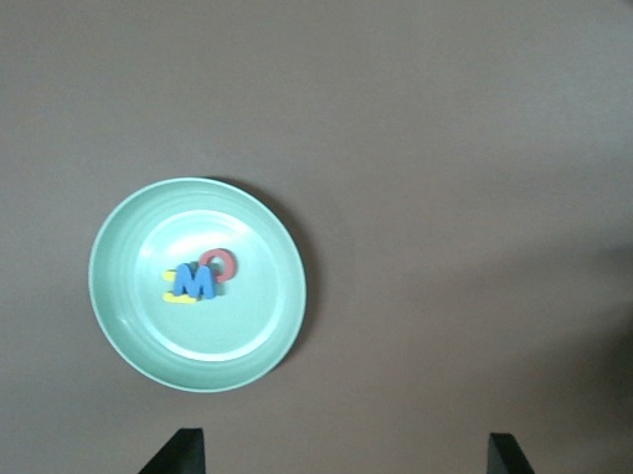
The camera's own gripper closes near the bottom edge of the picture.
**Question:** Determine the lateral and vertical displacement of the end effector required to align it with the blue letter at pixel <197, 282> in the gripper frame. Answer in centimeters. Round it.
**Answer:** left by 15 and up by 3

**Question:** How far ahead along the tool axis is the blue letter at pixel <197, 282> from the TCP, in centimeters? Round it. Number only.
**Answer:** 28

